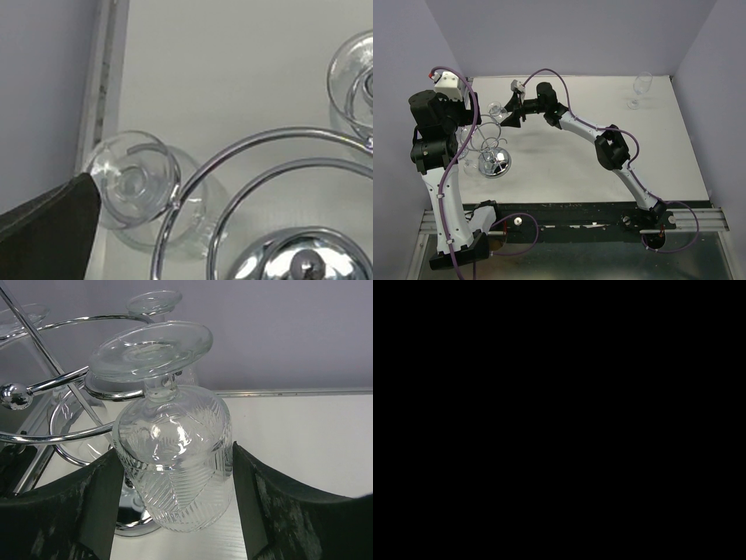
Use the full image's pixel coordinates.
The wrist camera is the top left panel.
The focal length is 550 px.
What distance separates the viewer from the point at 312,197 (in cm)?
50.8

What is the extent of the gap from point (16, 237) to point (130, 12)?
1.765 ft

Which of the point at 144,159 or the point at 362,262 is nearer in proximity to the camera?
the point at 144,159

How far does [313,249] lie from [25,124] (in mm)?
290

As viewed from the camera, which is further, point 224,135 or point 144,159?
point 224,135

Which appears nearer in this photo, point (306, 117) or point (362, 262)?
point (362, 262)

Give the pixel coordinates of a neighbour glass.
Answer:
(132, 179)

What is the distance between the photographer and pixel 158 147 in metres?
0.315

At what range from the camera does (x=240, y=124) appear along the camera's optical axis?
1.797 ft

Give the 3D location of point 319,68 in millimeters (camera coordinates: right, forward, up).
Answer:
(137, 546, 73)

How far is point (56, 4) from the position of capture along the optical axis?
1.941ft

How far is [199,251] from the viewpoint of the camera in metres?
0.508

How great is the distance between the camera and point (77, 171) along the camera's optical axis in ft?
1.974

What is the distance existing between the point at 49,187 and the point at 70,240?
0.448m

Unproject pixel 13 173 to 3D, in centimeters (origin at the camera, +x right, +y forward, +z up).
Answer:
(-15.2, 50.7, -2.9)

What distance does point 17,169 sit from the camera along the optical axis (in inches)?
20.28

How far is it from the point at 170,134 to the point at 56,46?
0.154 metres

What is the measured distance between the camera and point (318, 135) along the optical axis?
274mm
